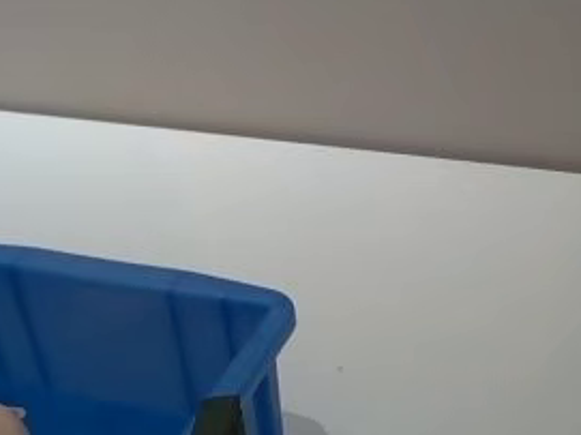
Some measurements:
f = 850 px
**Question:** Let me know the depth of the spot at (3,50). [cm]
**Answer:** 67.3 cm

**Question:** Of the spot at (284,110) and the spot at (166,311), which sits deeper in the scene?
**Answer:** the spot at (284,110)

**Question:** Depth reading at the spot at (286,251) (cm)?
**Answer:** 49.0 cm

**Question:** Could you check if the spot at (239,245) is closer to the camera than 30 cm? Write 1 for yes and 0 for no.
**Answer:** 0

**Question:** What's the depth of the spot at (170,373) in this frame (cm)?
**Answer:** 36.8 cm

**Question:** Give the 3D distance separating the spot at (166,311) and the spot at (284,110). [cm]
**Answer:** 28.4 cm

